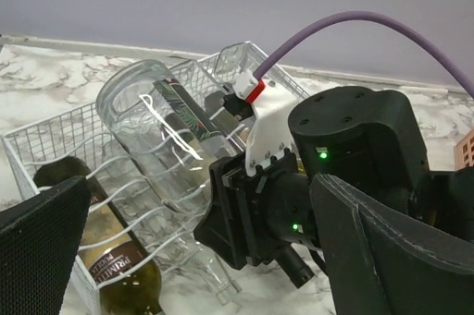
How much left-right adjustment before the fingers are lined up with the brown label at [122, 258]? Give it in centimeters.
9.7cm to the left to line up with the brown label at [122, 258].

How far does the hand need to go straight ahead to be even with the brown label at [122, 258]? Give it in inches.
Roughly 3.7in ahead of the tips.

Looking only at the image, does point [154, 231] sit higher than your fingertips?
No.

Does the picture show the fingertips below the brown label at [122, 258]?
No.

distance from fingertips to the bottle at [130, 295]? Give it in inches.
About 12.8in.

